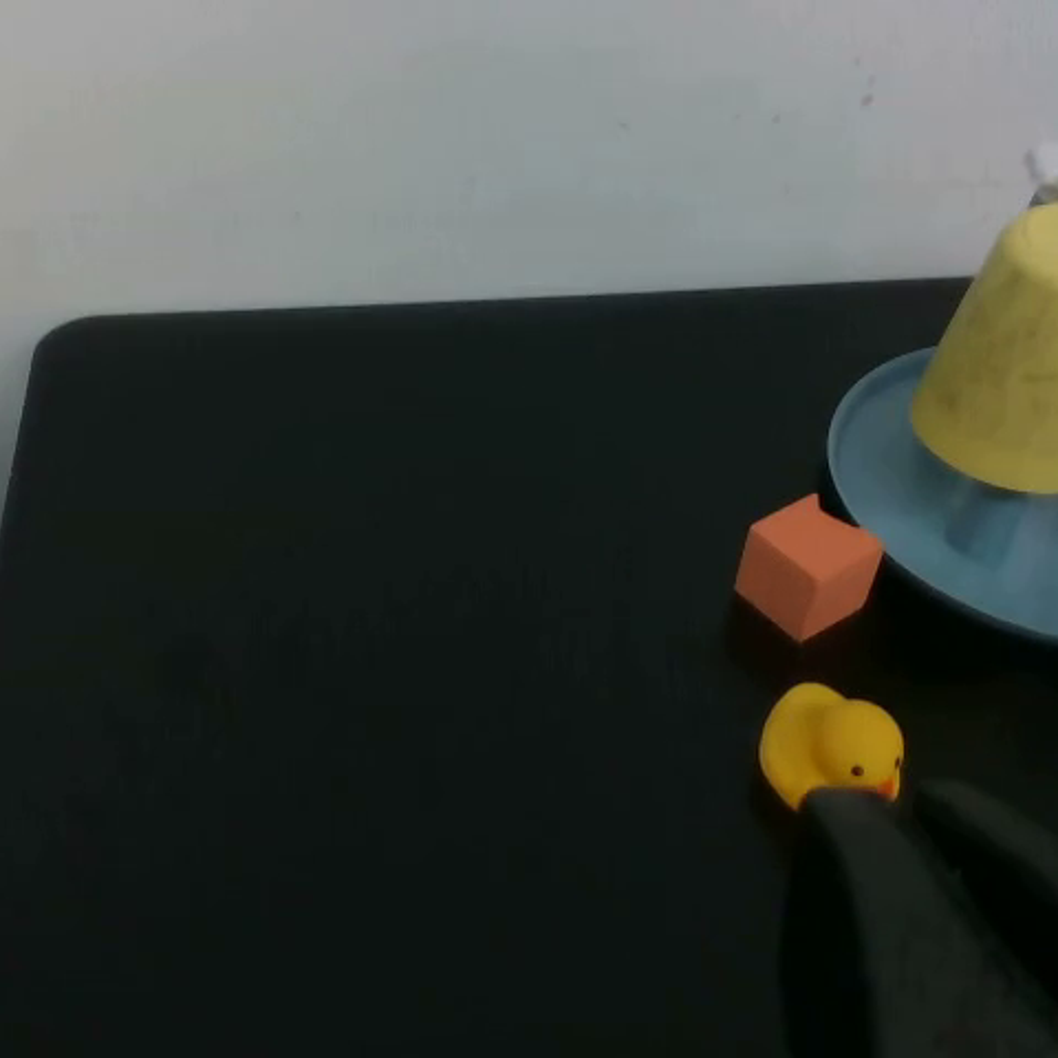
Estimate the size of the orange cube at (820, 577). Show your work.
Actual span ≈ 5.7 cm
Opposite edges: (754, 523), (858, 608)
Apparent span = sqrt((858 - 754)^2 + (608 - 523)^2) = 134 px
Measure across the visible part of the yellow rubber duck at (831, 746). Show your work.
Actual span ≈ 5.0 cm
Opposite edges: (761, 746), (902, 746)
Apparent span = 902 - 761 = 141 px
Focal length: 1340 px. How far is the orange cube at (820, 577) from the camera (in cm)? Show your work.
Depth = focal length * actual span / apparent span = 1340 * 5.7 / 134 = 57.0 cm
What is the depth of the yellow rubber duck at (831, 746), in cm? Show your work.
Depth = focal length * actual span / apparent span = 1340 * 5.0 / 141 = 47.5 cm
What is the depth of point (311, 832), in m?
0.483
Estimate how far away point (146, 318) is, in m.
0.725
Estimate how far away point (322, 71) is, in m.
0.642
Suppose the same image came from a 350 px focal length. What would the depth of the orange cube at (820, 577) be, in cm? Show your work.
Depth = focal length * actual span / apparent span = 350 * 5.7 / 134 = 14.9 cm
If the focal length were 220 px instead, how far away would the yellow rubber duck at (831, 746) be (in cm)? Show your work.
Depth = focal length * actual span / apparent span = 220 * 5.0 / 141 = 7.8 cm
